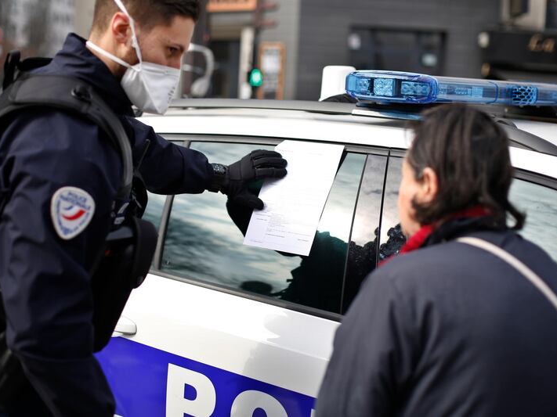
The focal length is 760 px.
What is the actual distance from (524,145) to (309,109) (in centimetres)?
79

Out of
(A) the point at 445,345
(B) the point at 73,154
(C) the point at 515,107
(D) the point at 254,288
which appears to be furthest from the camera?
(C) the point at 515,107

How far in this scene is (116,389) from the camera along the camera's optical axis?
2.23m

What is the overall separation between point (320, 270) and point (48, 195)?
2.83 feet

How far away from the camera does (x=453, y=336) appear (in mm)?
1232

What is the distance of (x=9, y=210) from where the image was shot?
1546 millimetres

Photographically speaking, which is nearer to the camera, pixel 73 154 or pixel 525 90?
pixel 73 154

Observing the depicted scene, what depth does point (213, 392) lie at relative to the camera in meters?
2.09

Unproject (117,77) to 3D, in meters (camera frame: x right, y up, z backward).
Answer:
(-0.40, 0.32, -1.85)

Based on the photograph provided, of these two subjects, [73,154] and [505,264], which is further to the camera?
[73,154]

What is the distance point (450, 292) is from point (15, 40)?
101ft

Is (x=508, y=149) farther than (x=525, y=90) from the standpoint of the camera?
No

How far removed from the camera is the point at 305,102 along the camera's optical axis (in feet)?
8.81

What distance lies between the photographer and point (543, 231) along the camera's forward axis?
1.93m

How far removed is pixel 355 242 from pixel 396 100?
434 mm

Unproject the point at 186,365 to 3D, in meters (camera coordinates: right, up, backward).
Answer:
(-0.26, -0.44, -2.12)

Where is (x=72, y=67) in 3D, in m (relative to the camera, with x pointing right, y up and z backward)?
(-0.48, 0.33, -1.77)

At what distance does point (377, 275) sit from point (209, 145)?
132 cm

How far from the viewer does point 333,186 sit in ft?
7.15

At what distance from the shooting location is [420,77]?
2.10 m

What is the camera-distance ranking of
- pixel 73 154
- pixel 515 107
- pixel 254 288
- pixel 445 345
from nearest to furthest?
pixel 445 345
pixel 73 154
pixel 254 288
pixel 515 107

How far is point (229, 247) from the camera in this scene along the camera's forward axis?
2.33 m

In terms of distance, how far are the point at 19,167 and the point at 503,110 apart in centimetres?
177
